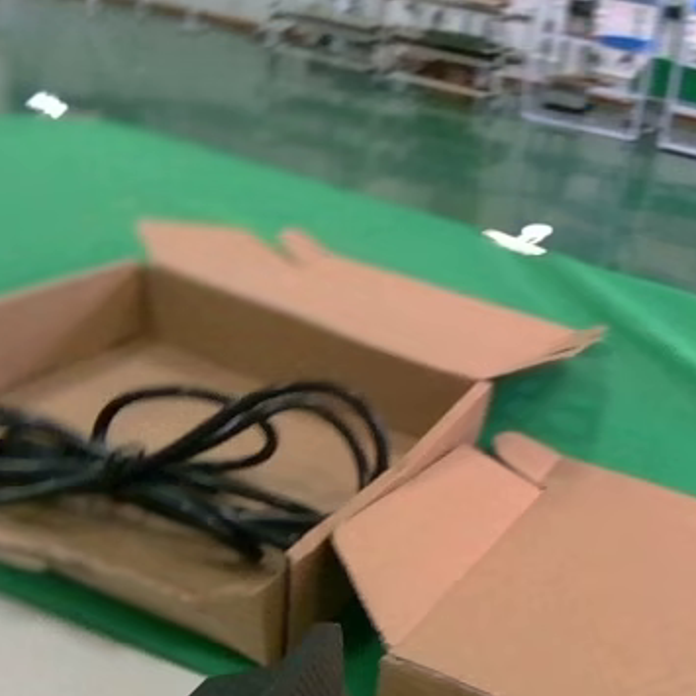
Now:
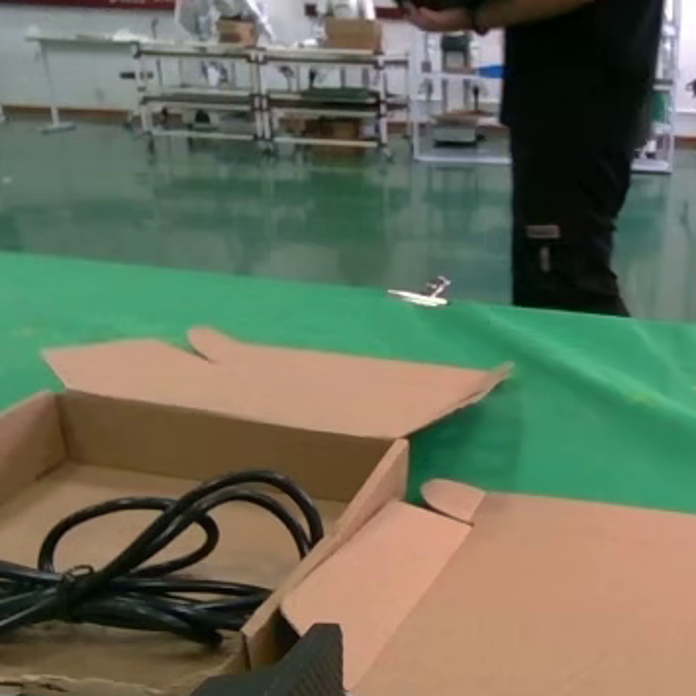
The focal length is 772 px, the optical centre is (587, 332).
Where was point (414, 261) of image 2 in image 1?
[504, 215]
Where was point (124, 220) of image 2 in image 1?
[236, 126]
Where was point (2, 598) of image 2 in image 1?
[49, 462]
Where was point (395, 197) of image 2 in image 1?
[495, 149]
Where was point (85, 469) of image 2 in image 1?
[157, 347]
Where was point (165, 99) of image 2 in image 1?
[295, 17]
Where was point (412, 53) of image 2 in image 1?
[538, 11]
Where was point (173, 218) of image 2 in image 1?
[282, 133]
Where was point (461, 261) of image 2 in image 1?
[550, 224]
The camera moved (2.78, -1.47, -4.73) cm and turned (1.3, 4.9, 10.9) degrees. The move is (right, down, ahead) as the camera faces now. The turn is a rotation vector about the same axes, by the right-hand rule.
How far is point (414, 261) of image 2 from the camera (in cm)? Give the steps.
Same point in image 1: (504, 215)
Lens distortion: small
Without the rotation = (504, 215) rotated by (-1.3, -4.9, -10.9) degrees = (418, 256)
Shift in y = 256 - 261 = -5 px, too small to triangulate
Estimated depth: about 347.9 cm
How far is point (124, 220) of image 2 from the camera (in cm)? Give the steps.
Same point in image 1: (236, 126)
Lens distortion: small
Without the rotation = (236, 126) rotated by (-1.3, -4.9, -10.9) degrees = (122, 215)
Shift in y = 215 - 220 = -5 px, too small to triangulate
Estimated depth: about 382.9 cm
